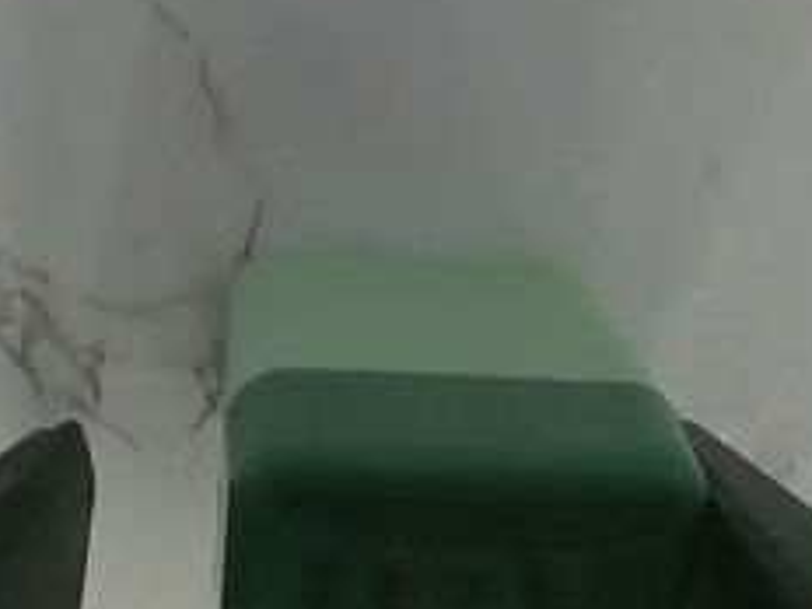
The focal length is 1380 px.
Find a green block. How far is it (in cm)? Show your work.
Position in the image: (453, 456)
Endpoints: (228, 470), (701, 486)
Span in pixels = sqrt((701 - 228)^2 + (486 - 470)^2) = 473 px
Physical span: about 3.9 cm
Distance from the camera = focal length * physical span / span in pixels = 1380 * 3.9 / 473 = 11.4 cm
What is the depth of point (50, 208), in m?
0.145
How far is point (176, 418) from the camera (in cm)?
15.7
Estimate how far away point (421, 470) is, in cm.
11.1
